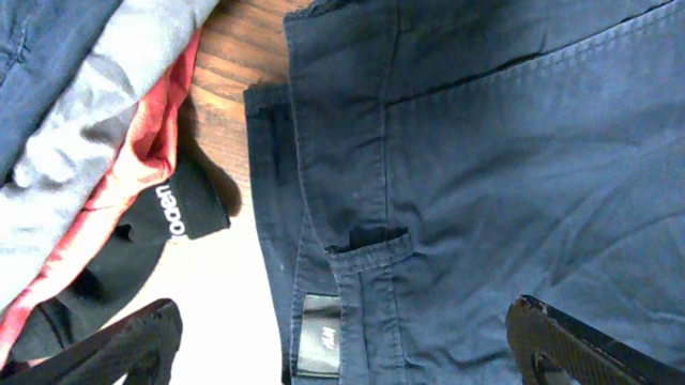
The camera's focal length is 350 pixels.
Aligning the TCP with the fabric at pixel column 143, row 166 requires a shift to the left.
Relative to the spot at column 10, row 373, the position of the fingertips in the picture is higher.
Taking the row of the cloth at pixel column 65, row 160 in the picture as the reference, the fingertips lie below it.
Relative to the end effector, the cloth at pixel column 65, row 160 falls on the left.
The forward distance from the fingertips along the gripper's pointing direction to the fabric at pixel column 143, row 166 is 3 inches.
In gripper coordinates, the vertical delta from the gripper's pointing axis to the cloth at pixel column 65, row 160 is 1 inch up.
